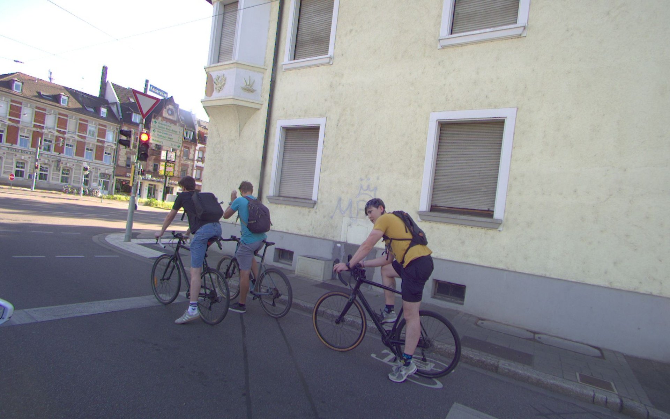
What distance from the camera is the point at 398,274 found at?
12.8 feet

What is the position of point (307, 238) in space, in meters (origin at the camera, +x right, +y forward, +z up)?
(-0.70, 8.17, -0.45)

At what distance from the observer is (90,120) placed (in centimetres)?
5102

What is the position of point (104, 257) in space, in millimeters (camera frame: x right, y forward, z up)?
(-5225, 7742, -838)

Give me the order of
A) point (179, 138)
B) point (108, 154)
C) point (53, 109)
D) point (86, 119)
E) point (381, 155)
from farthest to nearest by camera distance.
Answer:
point (108, 154), point (86, 119), point (53, 109), point (179, 138), point (381, 155)

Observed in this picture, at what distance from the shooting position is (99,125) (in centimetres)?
5213

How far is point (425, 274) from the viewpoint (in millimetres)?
3496

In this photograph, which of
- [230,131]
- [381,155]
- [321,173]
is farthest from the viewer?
[230,131]

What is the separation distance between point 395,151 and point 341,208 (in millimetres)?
1700

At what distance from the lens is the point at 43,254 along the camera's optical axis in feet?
23.3

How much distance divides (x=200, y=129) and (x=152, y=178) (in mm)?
15915

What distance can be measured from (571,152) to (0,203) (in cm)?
2283

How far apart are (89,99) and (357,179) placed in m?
63.1

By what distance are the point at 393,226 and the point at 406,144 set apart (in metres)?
3.80

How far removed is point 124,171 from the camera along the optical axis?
183 ft

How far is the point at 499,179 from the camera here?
6.16m

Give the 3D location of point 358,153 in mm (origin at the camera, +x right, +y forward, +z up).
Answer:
(493, 7616, 1388)

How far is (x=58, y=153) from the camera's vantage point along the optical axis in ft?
158

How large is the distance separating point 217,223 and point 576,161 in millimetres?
5620

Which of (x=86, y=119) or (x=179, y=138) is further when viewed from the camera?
(x=86, y=119)

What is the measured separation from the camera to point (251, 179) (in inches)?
367

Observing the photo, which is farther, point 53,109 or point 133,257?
point 53,109

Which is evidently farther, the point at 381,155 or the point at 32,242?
the point at 32,242
